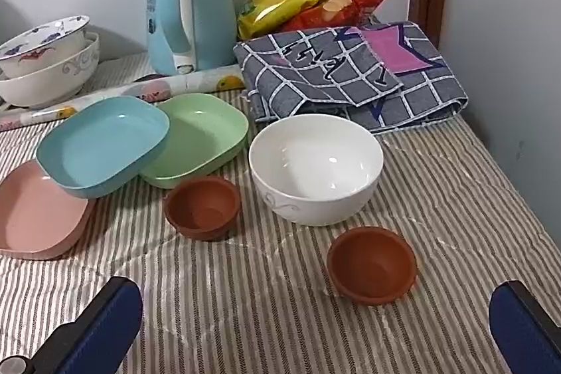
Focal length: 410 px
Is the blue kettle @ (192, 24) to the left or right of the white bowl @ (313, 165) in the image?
left
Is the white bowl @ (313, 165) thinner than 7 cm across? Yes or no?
No
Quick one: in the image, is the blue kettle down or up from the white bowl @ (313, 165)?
up
